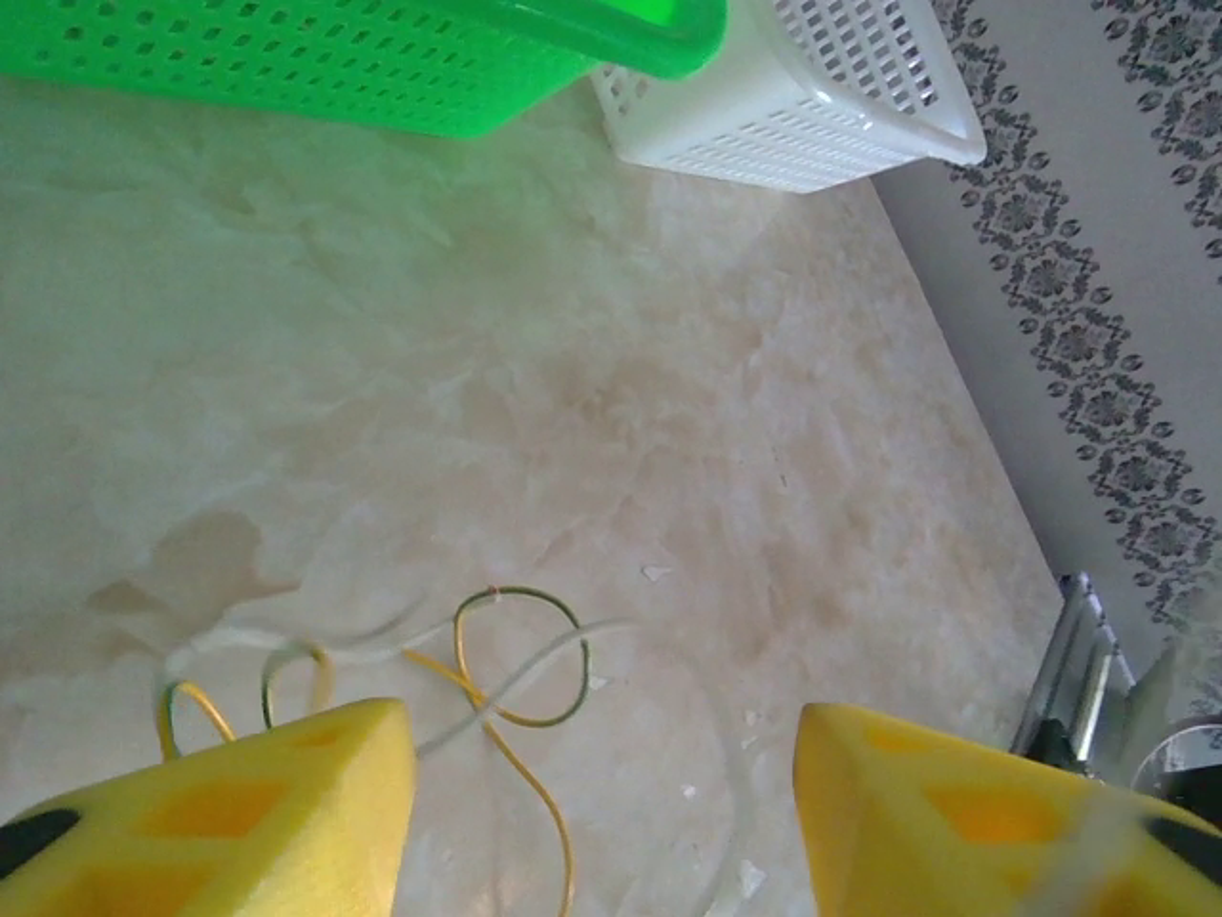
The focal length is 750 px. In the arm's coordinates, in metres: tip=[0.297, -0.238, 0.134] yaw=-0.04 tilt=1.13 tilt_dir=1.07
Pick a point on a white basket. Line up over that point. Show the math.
White basket: pixel (825, 94)
Going straight down, the gripper lands at: (248, 791)
Offset right in the picture ≈ 0.114 m
Offset up in the picture ≈ 0.237 m
Picture right, in the arm's axes = (cos(yaw), sin(yaw)) = (cos(-0.04), sin(-0.04)) = (0.999, -0.040)
Picture up, in the arm's axes = (-sin(yaw), cos(yaw)) = (0.040, 0.999)
Move = offset right × picture right + offset up × picture up = 0.114 × (0.999, -0.040) + 0.237 × (0.040, 0.999) = (0.123, 0.232) m
New position = tip + move = (0.297, -0.238) + (0.123, 0.232) = (0.420, -0.006) m
Distance to move = √(0.123² + 0.232²) = 0.263 m
Already lined up (within 0.02 m)? 0.263 ≥ 0.02, so no
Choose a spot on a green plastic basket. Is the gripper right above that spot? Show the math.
Green plastic basket: pixel (451, 67)
Going straight down, the gripper lands at: (248, 791)
Offset right in the picture ≈ -0.007 m (measured parallel to the ground, though from here the point appears right of the landing spot)
Offset up in the picture ≈ 0.190 m
Picture right, in the arm's axes = (cos(yaw), sin(yaw)) = (cos(-0.04), sin(-0.04)) = (0.999, -0.040)
Picture up, in the arm's axes = (-sin(yaw), cos(yaw)) = (0.040, 0.999)
Move = offset right × picture right + offset up × picture up = -0.007 × (0.999, -0.040) + 0.190 × (0.040, 0.999) = (0.001, 0.190) m
New position = tip + move = (0.297, -0.238) + (0.001, 0.190) = (0.298, -0.048) m
Distance to move = √(0.001² + 0.190²) = 0.190 m
Lined up (within 0.02 m)? 0.190 ≥ 0.02, so no
